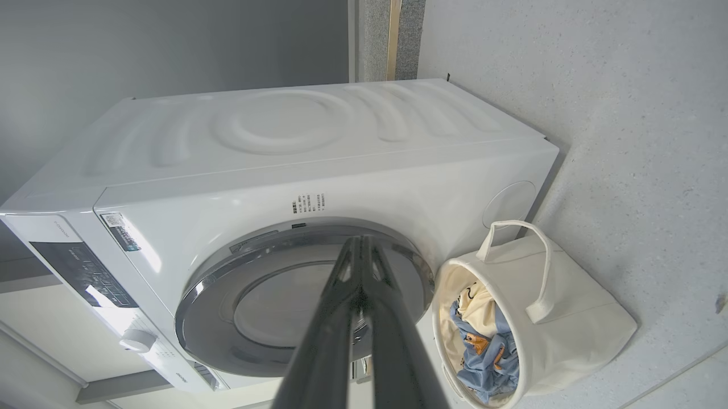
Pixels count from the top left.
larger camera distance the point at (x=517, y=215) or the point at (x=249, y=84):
the point at (x=249, y=84)
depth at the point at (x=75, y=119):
1.107 meters
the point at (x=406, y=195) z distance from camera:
0.474 meters
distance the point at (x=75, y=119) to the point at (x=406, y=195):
1.463 meters
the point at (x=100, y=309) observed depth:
0.470 meters
